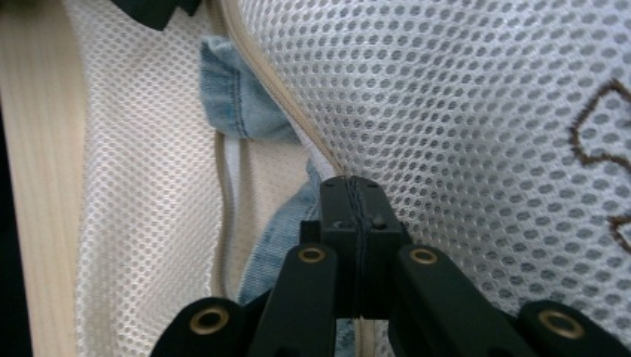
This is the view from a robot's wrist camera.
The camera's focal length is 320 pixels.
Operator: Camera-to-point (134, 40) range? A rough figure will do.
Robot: about 17 cm
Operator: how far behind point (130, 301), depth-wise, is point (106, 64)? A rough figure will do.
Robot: about 4 cm
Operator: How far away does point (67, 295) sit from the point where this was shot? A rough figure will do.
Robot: about 15 cm
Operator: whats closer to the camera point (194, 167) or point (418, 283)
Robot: point (418, 283)
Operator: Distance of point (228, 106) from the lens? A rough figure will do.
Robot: about 16 cm
